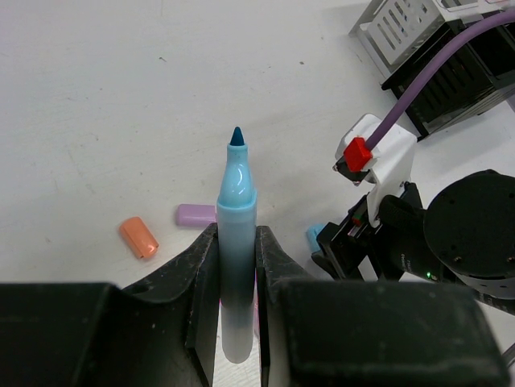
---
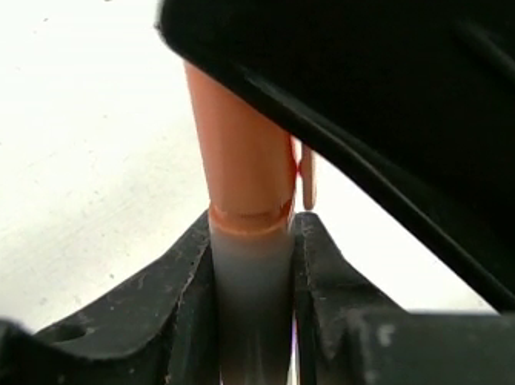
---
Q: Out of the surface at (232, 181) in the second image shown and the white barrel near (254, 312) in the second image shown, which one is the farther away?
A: the white barrel near (254, 312) in the second image shown
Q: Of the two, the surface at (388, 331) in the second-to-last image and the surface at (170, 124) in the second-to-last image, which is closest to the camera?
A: the surface at (388, 331) in the second-to-last image
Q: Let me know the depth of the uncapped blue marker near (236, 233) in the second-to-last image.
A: 11.6 cm
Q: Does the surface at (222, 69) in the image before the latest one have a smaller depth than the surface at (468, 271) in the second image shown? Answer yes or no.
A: no
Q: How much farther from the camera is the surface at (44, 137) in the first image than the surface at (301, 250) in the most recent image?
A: 22.4 cm
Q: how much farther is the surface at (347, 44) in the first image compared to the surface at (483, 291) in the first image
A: 34.0 cm
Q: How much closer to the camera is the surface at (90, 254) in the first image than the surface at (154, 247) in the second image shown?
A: 8.1 cm
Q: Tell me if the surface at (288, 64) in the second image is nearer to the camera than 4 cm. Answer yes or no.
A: no
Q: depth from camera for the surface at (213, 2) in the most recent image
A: 6.8 cm
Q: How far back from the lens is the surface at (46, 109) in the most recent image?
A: 41.9 cm
